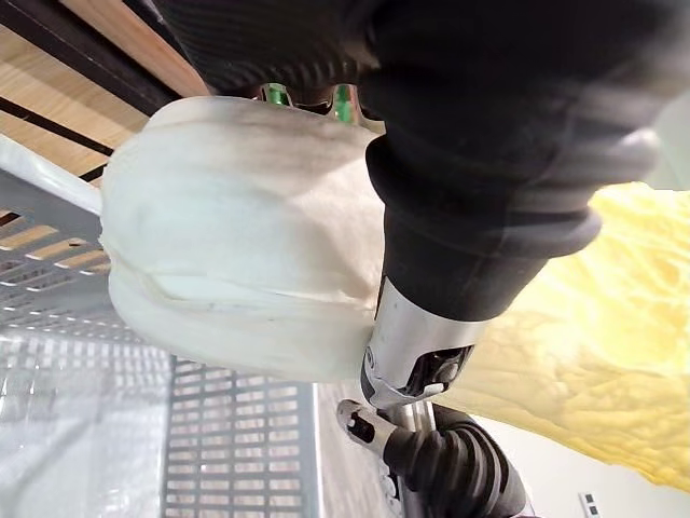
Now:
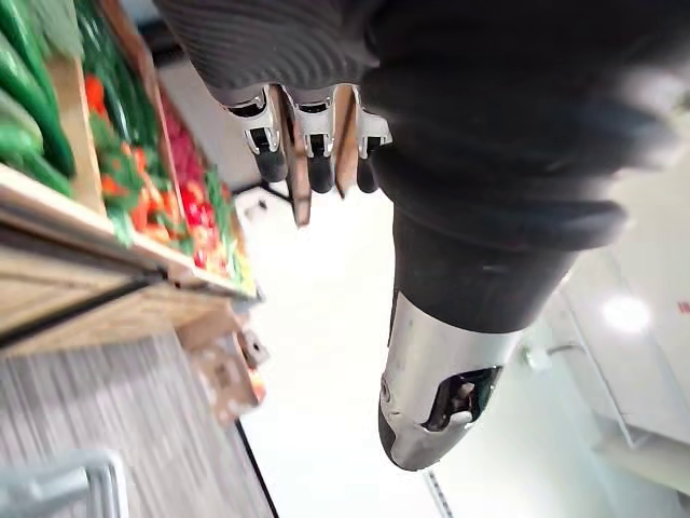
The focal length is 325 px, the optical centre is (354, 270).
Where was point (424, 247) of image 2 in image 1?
on the gripper
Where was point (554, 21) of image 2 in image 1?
on the gripper
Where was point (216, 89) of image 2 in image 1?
on the gripper
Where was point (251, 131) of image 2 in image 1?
moved
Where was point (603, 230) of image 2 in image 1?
on the gripper
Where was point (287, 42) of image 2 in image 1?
on the gripper
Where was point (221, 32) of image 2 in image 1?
on the gripper
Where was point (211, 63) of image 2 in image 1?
on the gripper
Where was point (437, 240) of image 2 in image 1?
on the gripper
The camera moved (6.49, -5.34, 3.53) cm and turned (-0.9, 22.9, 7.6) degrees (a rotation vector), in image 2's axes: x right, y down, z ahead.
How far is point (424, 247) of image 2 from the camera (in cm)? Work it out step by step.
Match in image 1: it moves with the camera, so can't triangulate
Depth ≈ 6.4 cm
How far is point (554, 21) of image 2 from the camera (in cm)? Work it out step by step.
Match in image 1: it moves with the camera, so can't triangulate
Depth ≈ 3.7 cm
